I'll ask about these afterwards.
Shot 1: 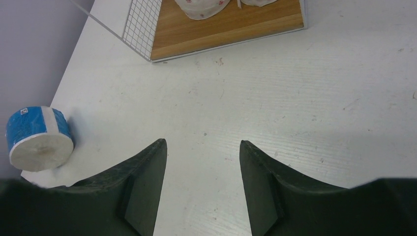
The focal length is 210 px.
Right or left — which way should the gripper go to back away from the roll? Right
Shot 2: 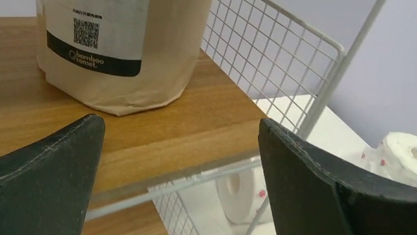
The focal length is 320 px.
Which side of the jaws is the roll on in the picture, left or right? Right
